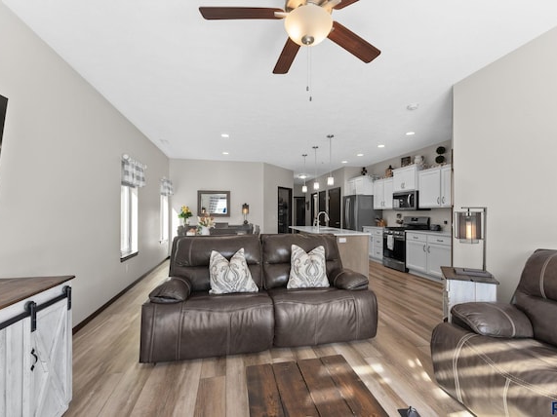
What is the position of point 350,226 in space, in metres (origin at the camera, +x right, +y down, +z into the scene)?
(2.11, 0.53, 7.36)

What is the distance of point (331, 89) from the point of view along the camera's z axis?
9.77 feet

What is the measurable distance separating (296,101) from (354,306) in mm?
2551

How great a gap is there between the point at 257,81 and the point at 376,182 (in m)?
5.00

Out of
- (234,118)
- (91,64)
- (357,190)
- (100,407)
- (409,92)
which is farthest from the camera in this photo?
(357,190)

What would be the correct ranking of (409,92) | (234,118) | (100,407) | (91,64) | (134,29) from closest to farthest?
(100,407), (134,29), (91,64), (409,92), (234,118)

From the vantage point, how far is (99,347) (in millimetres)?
2401

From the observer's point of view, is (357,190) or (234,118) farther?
(357,190)

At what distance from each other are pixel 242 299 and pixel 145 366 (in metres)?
0.93

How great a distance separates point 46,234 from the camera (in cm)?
226

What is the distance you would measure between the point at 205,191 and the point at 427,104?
5.54 meters

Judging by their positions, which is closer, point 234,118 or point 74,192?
point 74,192

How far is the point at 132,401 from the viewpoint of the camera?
1721 mm

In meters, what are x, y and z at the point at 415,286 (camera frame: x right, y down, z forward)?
(2.36, 1.36, 4.35)

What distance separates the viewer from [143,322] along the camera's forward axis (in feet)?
6.71

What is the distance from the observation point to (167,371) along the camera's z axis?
2039mm

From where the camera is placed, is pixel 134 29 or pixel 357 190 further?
pixel 357 190

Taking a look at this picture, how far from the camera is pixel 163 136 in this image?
4924mm

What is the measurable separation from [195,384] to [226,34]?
2.74 metres

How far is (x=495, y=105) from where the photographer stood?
8.19 ft

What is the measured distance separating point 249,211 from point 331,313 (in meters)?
5.21

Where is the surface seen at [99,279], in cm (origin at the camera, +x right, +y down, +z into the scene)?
(-220, 88, 318)

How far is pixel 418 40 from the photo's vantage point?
2139 mm
